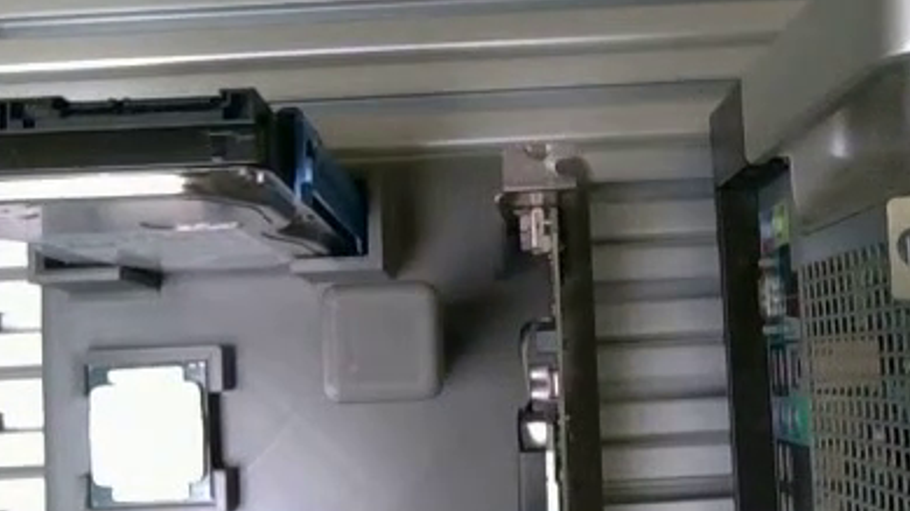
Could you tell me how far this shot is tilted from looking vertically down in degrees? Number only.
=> 7
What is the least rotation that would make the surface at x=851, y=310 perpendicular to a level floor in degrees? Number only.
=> 0
